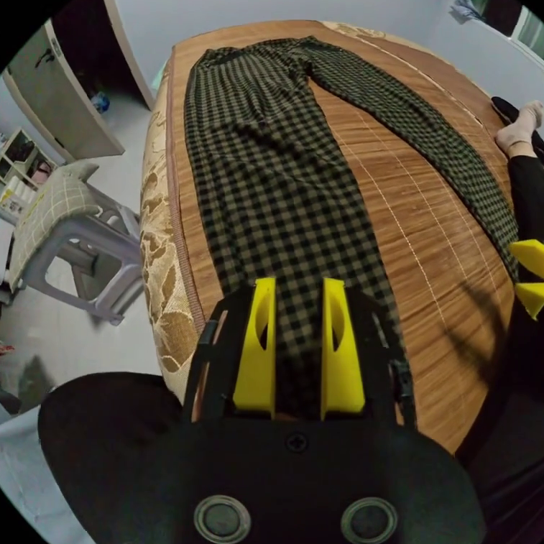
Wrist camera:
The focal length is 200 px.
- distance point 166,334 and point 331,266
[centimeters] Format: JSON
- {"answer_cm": 22.8}
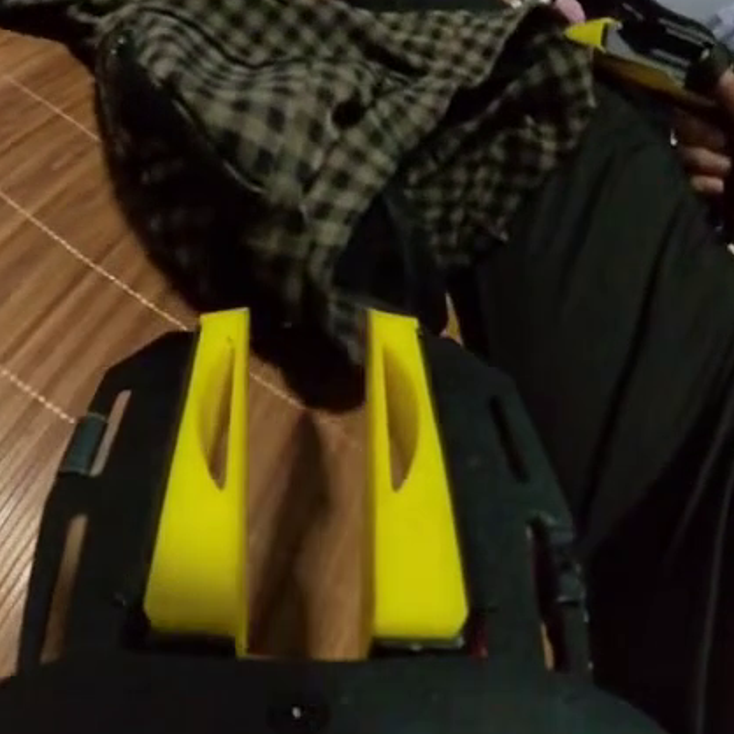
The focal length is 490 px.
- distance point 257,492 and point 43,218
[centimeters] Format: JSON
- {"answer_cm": 19.8}
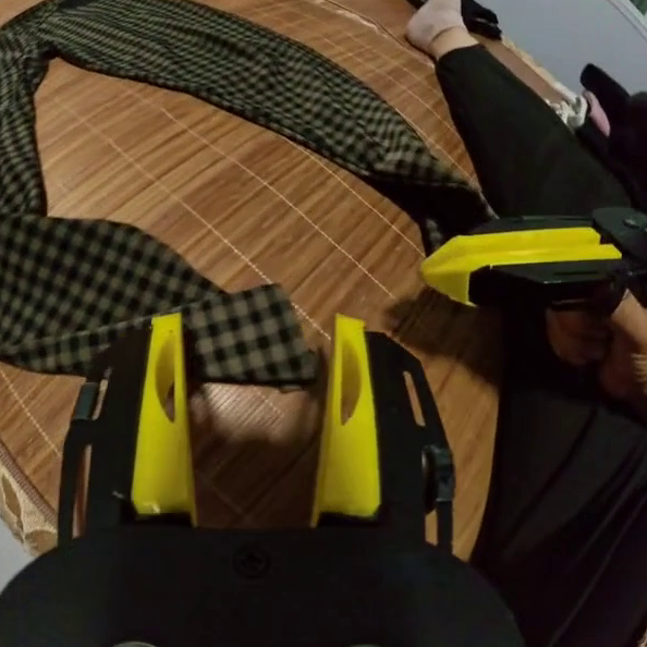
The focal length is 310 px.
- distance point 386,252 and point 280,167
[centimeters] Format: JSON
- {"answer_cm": 15.2}
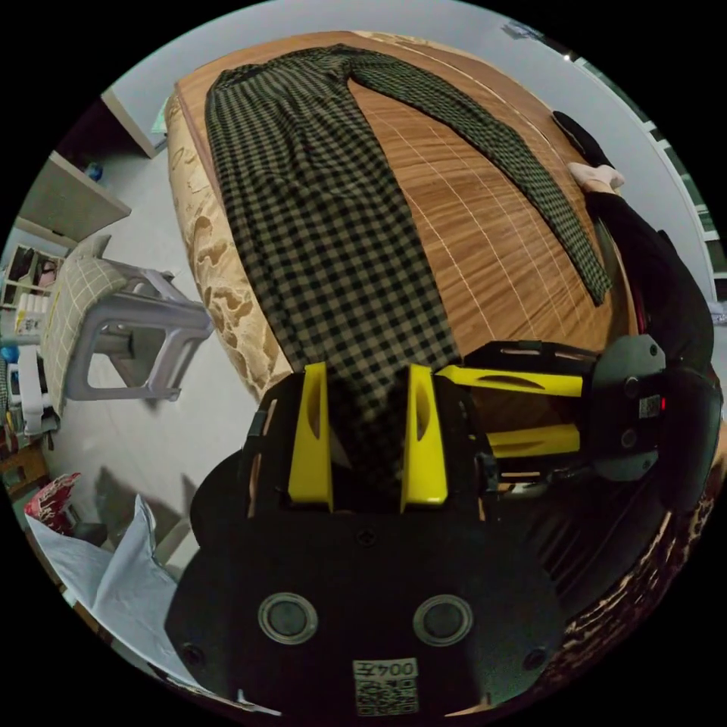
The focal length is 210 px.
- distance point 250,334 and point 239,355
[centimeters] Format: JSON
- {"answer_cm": 3.7}
